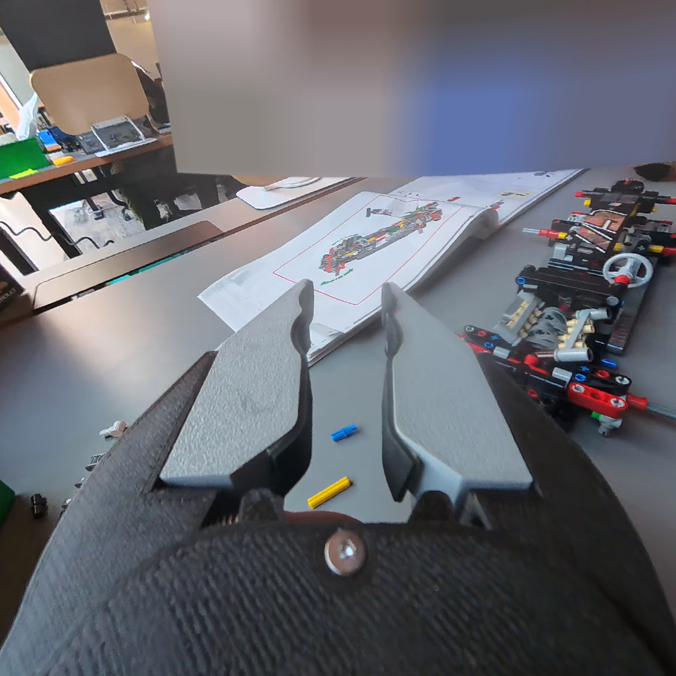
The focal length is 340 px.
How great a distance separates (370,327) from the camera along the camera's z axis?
276 millimetres

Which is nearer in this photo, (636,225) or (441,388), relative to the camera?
(441,388)

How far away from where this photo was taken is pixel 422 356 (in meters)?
0.09

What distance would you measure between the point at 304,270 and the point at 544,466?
314mm

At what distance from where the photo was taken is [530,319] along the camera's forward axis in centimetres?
20.6

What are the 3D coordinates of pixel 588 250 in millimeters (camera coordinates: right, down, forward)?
(169, -60, 219)

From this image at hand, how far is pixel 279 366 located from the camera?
90mm

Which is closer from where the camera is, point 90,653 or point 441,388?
point 90,653

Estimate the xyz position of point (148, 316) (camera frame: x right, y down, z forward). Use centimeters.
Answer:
(-20.0, -2.5, 36.4)

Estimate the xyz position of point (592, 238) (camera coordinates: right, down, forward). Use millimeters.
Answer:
(175, -69, 223)

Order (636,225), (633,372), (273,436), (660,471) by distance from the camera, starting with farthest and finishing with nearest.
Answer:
1. (636,225)
2. (633,372)
3. (660,471)
4. (273,436)

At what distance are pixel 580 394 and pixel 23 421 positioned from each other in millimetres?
386

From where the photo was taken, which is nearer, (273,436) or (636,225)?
(273,436)

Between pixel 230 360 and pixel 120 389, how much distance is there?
24.4cm

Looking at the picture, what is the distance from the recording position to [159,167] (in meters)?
1.51

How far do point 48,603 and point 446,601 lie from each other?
0.183 feet

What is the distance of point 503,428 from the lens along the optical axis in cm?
7.3

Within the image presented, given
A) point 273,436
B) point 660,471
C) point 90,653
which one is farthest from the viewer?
point 660,471

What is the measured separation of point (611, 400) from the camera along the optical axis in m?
0.16

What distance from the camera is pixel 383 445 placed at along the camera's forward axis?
0.08 metres

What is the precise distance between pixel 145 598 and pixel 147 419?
0.121 feet

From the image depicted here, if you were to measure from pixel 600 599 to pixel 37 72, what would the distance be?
5.772ft

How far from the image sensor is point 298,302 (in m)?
0.12
